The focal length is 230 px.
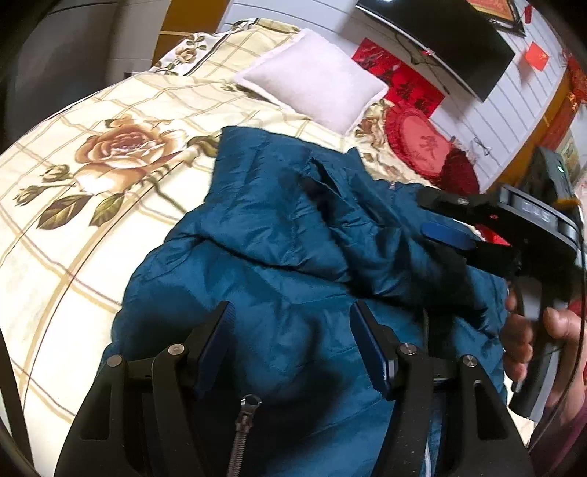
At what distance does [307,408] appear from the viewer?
116mm

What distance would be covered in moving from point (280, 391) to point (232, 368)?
0.109 ft

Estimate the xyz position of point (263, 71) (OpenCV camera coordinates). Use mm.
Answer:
(-87, -501, 501)

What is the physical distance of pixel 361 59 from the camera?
2.368 feet

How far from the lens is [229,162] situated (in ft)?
0.697

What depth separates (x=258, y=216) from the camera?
0.578ft

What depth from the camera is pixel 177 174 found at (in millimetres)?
223

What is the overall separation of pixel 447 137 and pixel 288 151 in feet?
3.770

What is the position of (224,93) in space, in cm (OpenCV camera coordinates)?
(-17.7, -39.0, 46.1)

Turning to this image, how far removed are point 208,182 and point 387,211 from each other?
194 mm

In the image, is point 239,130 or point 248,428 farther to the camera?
point 239,130

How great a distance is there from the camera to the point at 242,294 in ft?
0.486

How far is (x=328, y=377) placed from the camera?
0.135 meters

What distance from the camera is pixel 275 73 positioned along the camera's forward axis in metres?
0.507

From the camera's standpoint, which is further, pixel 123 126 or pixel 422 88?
pixel 422 88

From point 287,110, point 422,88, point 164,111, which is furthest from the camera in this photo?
point 422,88

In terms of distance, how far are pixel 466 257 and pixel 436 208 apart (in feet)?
0.252
